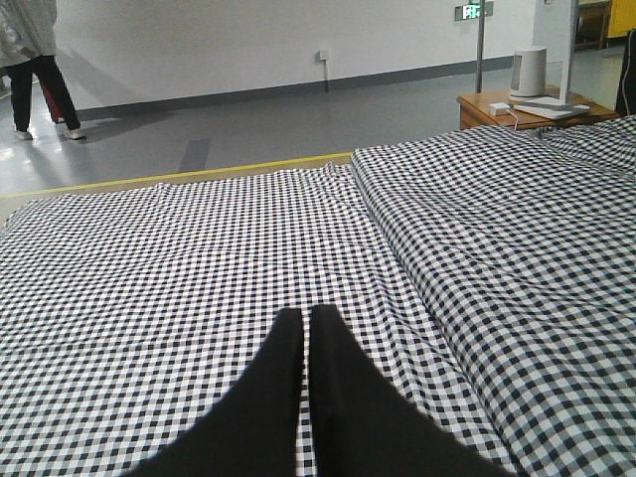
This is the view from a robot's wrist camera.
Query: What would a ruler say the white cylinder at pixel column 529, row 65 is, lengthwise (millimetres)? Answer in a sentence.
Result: The longest side of the white cylinder at pixel column 529, row 65 is approximately 183 millimetres.
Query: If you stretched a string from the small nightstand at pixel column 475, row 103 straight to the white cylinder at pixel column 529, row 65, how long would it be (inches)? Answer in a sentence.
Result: A straight line from the small nightstand at pixel column 475, row 103 to the white cylinder at pixel column 529, row 65 would be 8.9 inches long.
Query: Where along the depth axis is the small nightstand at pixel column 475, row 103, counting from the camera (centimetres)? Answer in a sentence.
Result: From the viewpoint of this photo, the small nightstand at pixel column 475, row 103 is 194.6 centimetres away.
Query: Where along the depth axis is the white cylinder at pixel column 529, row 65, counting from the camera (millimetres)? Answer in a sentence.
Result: The range from the camera to the white cylinder at pixel column 529, row 65 is 1841 millimetres.
